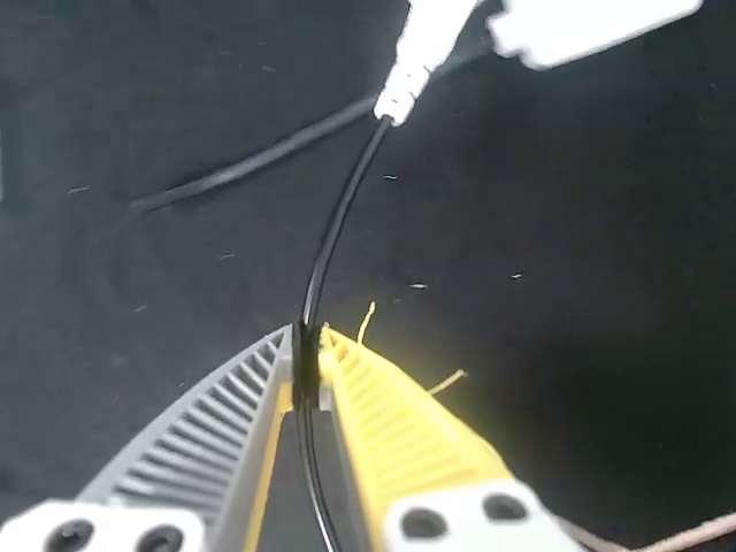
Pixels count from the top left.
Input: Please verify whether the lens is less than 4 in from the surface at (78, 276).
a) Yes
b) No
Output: b
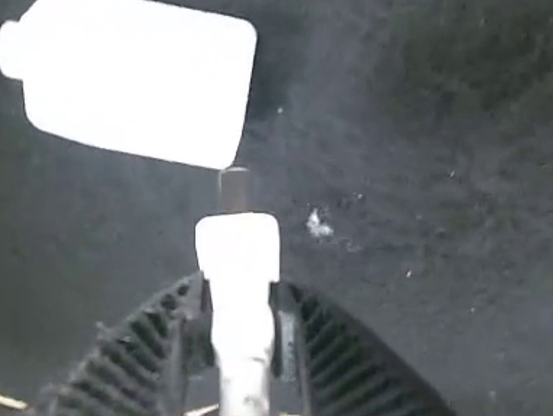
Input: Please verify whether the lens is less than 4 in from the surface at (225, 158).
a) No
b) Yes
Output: a
